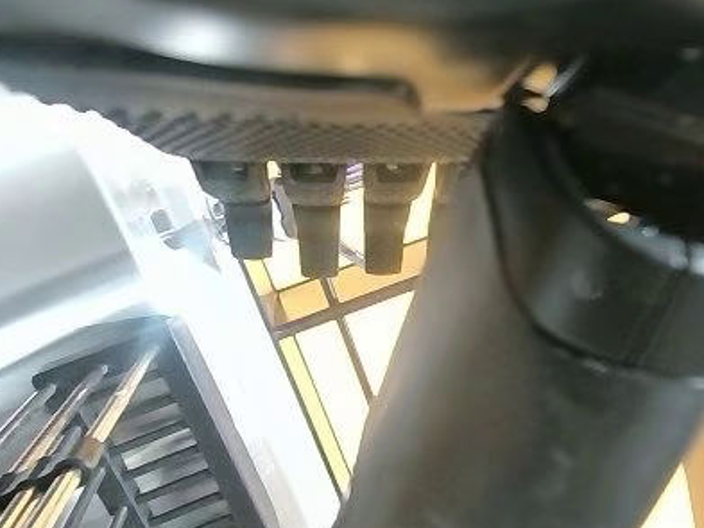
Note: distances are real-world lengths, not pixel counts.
As the crow flies, the spot at x=240, y=102 to the spot at x=439, y=475 is 0.05 meters.
With the spot at x=214, y=95 set to zero depth, the spot at x=242, y=208 sits at 0.07 meters.
When the spot at x=412, y=140 and the spot at x=572, y=215 are compared by camera distance, the farther is the spot at x=412, y=140.
The scene depth at the spot at x=240, y=102 is 0.07 meters.
Of the spot at x=439, y=475 and the spot at x=223, y=149, the lower depth value goes to the spot at x=439, y=475.
Measured in 3D, the distance from the spot at x=214, y=95 to the spot at x=412, y=140 is 0.03 meters.
The 3D distance between the spot at x=223, y=149 and the spot at x=572, y=215 comes to 0.06 meters.
